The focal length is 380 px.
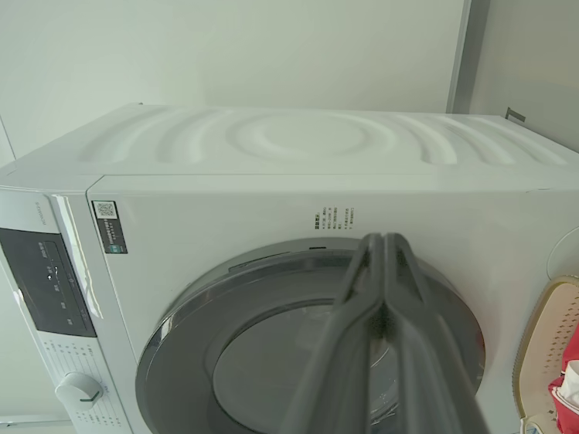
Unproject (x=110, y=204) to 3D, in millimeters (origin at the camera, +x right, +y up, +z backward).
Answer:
(-188, 13, -451)

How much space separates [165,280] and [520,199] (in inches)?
17.57

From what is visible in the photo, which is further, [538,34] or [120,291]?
[538,34]

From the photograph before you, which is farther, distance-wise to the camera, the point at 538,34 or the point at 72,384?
the point at 538,34

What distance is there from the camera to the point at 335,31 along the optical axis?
36.61 inches

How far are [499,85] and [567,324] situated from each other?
0.683m

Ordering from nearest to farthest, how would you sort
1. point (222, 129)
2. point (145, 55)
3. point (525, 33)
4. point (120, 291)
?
point (120, 291), point (222, 129), point (525, 33), point (145, 55)

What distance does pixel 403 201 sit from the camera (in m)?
0.433

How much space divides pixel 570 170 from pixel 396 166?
25.2 centimetres

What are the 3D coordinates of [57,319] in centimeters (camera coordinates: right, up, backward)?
(-28.5, -12.9, -52.5)

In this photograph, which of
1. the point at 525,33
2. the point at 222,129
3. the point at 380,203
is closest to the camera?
the point at 380,203

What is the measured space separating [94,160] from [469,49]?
3.131ft

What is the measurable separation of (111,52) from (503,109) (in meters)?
0.945

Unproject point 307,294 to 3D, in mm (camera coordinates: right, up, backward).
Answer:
(21, -96, -469)

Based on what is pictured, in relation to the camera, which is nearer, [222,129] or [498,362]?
[498,362]

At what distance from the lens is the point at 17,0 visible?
96.1cm

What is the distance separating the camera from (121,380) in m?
0.567

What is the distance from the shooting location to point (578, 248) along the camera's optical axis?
1.441ft

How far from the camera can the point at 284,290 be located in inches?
18.19

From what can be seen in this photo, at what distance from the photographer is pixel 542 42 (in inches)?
28.75

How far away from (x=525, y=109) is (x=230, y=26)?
707 mm

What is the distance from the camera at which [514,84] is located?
0.833m

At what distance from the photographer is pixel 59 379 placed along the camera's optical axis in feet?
1.838
